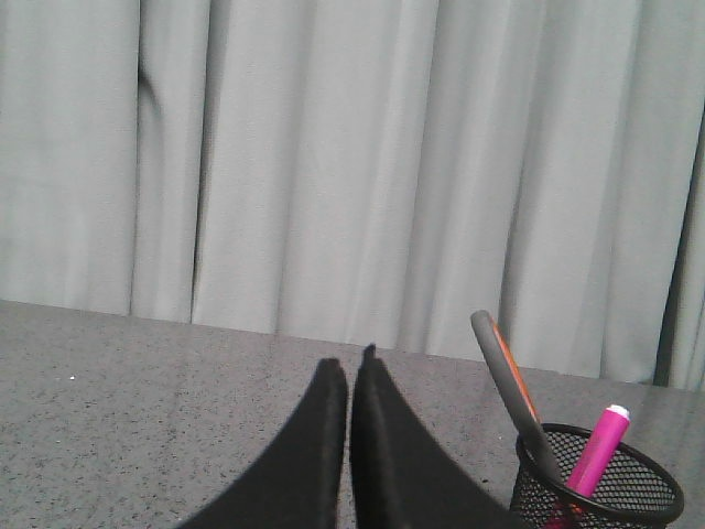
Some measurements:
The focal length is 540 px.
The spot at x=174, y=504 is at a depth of thirty-six centimetres.
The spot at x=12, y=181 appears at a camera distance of sixty-three centimetres.
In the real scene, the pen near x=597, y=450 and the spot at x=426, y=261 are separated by forty centimetres, point to point.
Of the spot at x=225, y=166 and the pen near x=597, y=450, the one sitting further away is the spot at x=225, y=166.
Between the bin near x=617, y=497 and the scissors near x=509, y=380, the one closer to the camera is the scissors.
